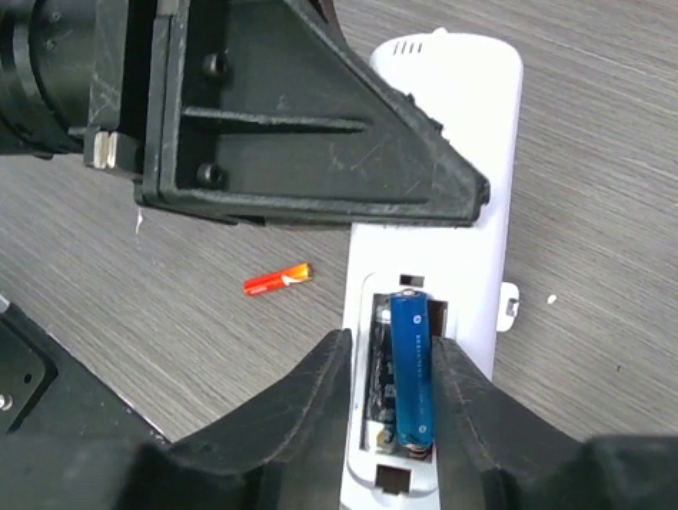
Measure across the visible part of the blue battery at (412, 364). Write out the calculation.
Actual size: about 4.3 cm
Opposite edges: (409, 291), (416, 452)
Apparent size = sqrt((416 - 409)^2 + (452 - 291)^2) = 161 px
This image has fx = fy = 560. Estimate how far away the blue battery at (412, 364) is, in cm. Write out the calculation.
Depth = focal length * actual size / apparent size = 560 * 4.3 / 161 = 15.0 cm
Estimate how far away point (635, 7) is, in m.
0.33
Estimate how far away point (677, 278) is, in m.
0.29
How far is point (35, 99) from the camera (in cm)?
16.9
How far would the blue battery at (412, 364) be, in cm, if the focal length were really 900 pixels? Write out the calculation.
Depth = focal length * actual size / apparent size = 900 * 4.3 / 161 = 24.0 cm
